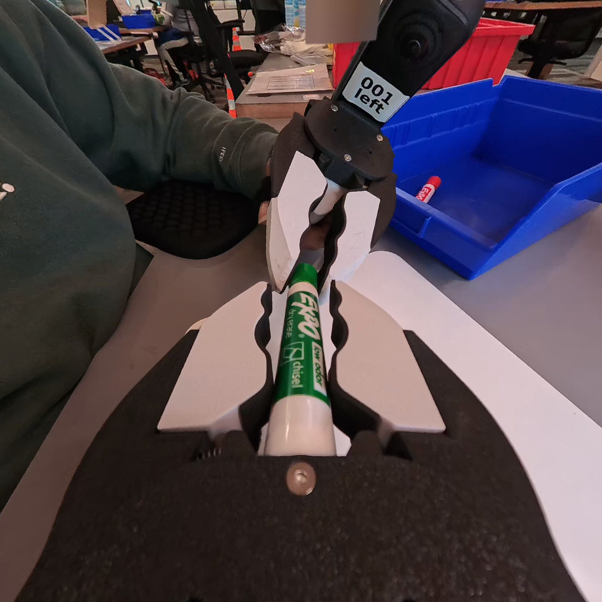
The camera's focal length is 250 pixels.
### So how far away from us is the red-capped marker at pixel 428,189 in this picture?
Around 32.8 cm.

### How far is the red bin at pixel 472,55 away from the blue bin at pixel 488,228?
Around 56.0 cm.

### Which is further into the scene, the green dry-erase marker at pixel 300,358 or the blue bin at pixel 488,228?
The blue bin.

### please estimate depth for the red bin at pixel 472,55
Around 56.7 cm.

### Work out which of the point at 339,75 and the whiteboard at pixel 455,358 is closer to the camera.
The whiteboard at pixel 455,358.

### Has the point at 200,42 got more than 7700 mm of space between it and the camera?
No.

